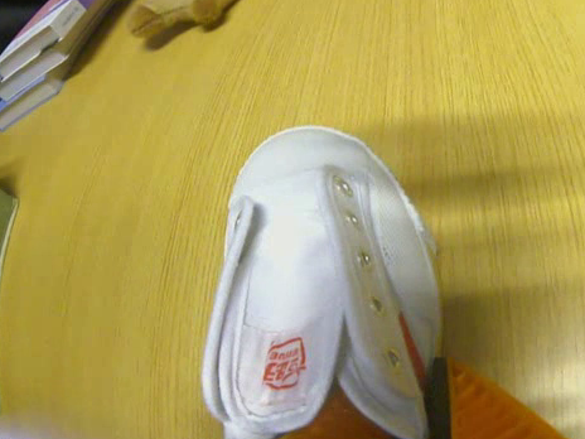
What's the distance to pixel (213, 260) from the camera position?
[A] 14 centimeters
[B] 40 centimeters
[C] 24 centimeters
[C]
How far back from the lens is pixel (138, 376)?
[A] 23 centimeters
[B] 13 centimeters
[A]
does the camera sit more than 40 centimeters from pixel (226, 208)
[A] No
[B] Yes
[A]
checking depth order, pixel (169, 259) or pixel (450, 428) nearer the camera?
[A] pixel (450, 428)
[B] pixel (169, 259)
[A]
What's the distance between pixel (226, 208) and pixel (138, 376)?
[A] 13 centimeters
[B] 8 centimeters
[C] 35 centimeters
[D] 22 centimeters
[A]
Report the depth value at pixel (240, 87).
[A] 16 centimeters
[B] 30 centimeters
[B]
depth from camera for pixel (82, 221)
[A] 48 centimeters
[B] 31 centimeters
[B]
